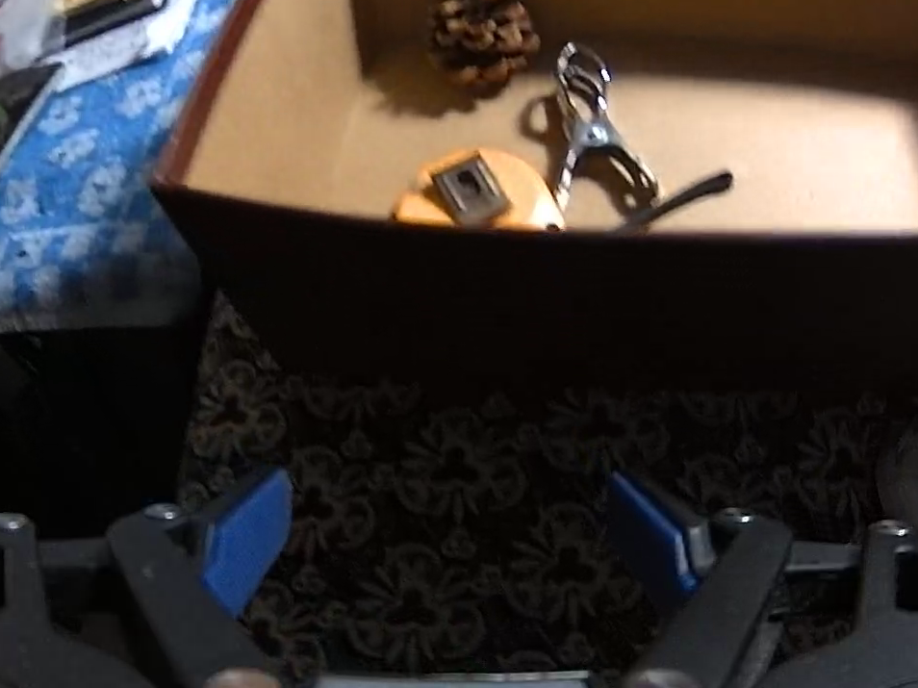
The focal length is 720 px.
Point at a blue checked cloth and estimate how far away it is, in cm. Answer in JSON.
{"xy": [48, 206], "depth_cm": 35.4}
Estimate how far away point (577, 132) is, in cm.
28.5
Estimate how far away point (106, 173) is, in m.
0.356
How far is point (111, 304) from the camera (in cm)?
32.3
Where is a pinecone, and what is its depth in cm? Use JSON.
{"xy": [482, 38], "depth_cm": 29.6}
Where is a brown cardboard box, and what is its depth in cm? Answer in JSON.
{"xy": [626, 291], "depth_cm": 16.6}
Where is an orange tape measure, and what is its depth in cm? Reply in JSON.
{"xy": [477, 190], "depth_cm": 26.4}
